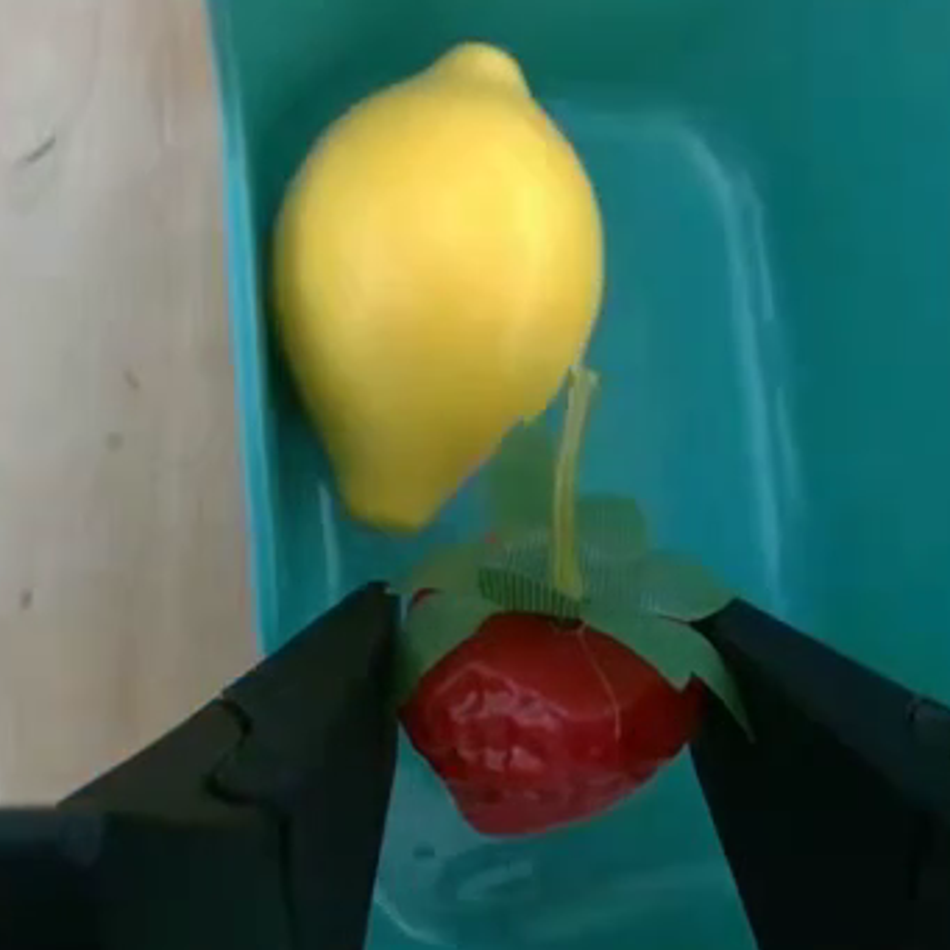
The small red strawberry appears at a camera distance of 3.1 inches.
For alignment with the yellow lemon, the direction of travel is left.
The distance from the camera to the yellow lemon is 4.1 inches.
